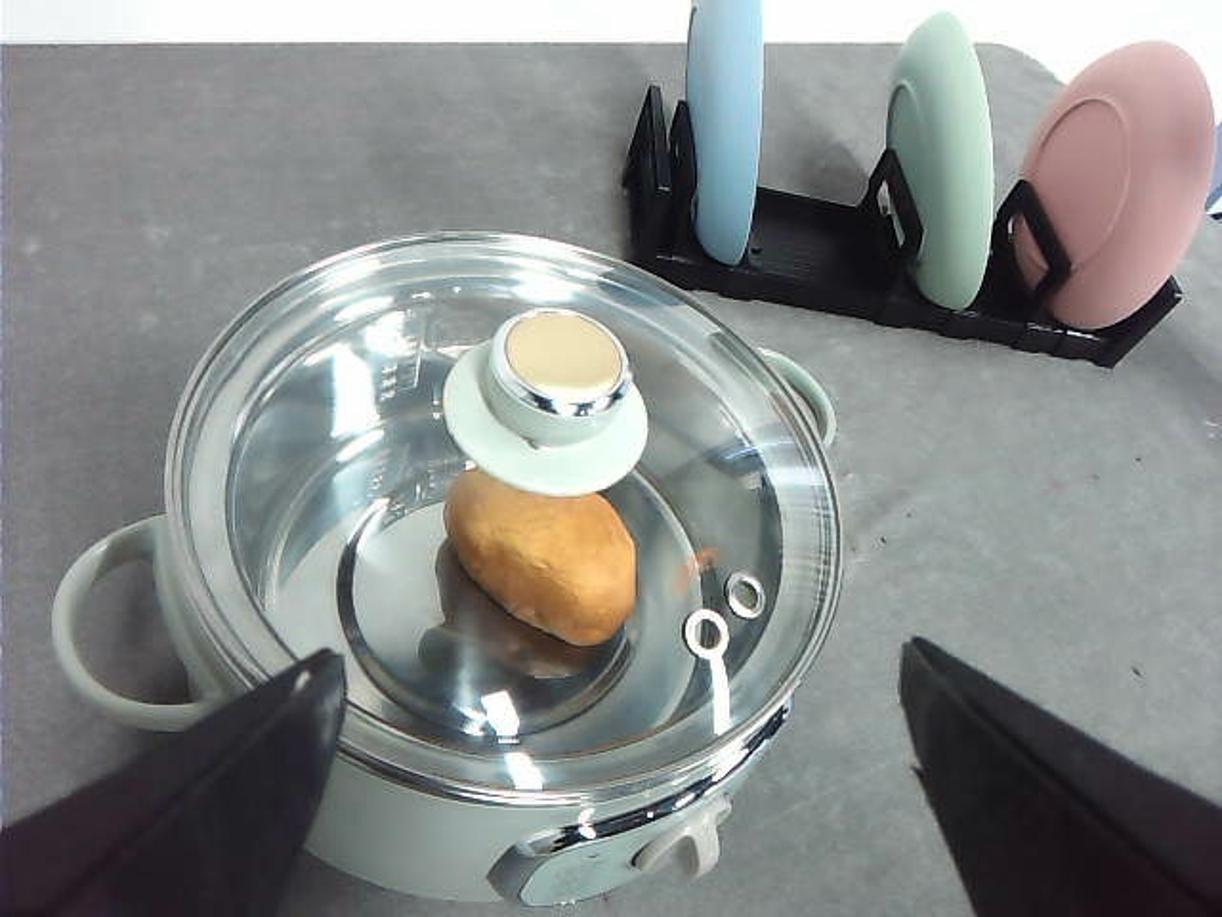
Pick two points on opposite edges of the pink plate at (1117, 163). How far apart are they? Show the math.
Real span: about 17.3 cm
Edge pixels: (1099, 57), (1149, 297)
Span in pixels = sqrt((1149 - 1099)^2 + (297 - 57)^2) = 245 px
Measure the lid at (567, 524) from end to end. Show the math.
Real span: about 24.1 cm
Edge pixels: (166, 479), (839, 556)
Span in pixels = sqrt((839 - 166)^2 + (556 - 479)^2) = 677 px
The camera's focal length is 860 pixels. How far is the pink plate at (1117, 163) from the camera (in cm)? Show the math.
Depth = focal length * real span / span in pixels = 860 * 17.3 / 245 = 60.7 cm
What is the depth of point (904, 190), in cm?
64.7
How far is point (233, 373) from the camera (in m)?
0.315
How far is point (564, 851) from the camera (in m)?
0.274
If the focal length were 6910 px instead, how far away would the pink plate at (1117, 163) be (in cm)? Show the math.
Depth = focal length * real span / span in pixels = 6910 * 17.3 / 245 = 487.9 cm
